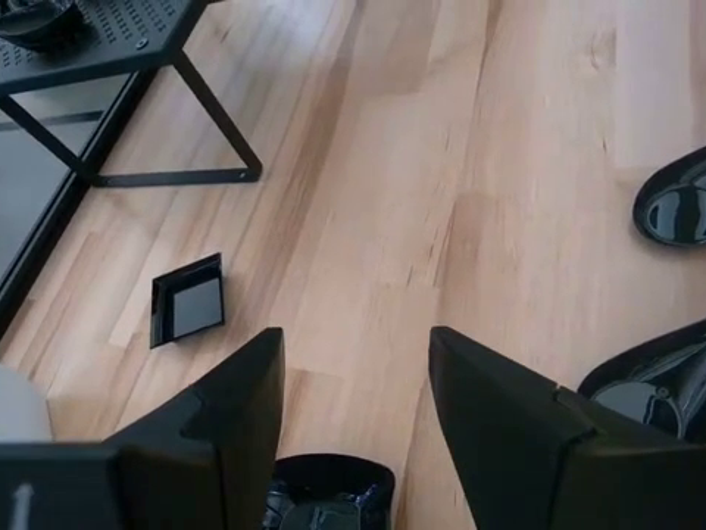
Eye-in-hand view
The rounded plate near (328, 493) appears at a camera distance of 24.6 cm.
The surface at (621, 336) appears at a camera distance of 25.5 cm.
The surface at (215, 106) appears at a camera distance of 34.7 cm.
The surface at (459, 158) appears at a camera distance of 34.9 cm.
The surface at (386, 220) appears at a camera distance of 34.1 cm.
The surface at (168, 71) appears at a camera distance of 56.0 cm.
